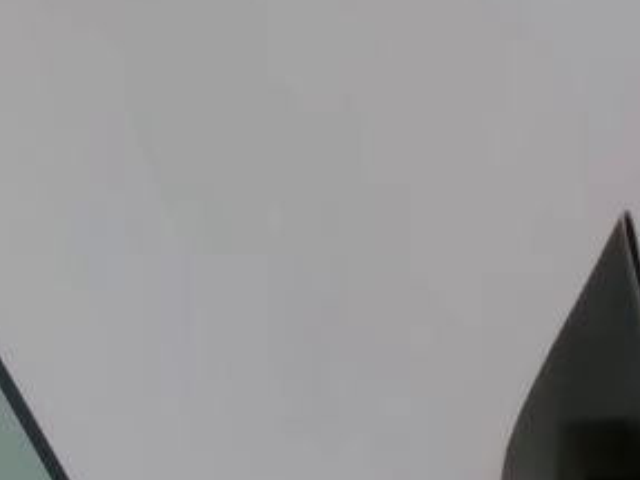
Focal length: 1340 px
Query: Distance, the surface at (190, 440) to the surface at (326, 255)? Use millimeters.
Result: Looks like 137mm.
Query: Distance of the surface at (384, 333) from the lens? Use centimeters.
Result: Roughly 38.9cm.
